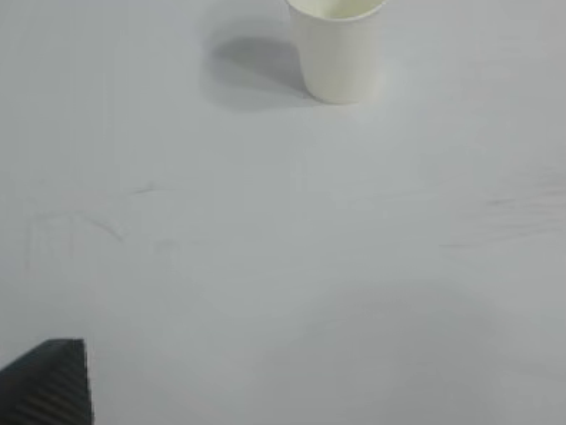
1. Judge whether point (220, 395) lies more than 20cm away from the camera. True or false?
True.
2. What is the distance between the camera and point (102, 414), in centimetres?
38.3cm.
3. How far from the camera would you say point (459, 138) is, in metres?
0.479m.
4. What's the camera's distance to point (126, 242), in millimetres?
449mm.
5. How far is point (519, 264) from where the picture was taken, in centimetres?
41.6cm.
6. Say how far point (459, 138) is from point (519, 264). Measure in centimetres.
10.3cm.
